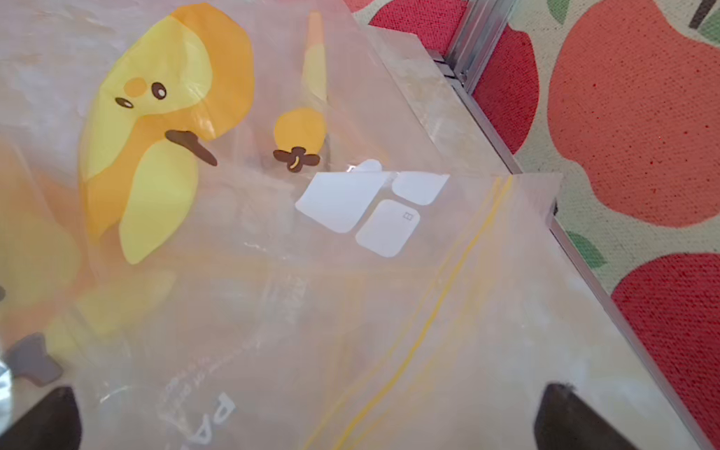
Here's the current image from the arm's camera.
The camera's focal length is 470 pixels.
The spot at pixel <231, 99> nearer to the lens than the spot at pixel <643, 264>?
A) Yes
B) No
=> A)
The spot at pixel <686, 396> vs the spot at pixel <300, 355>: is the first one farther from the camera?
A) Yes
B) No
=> A)
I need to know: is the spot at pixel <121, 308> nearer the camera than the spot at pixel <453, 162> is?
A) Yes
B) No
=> A)
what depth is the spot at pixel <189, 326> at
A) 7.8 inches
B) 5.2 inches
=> A)
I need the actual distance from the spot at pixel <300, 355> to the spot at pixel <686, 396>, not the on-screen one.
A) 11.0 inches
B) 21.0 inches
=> A)
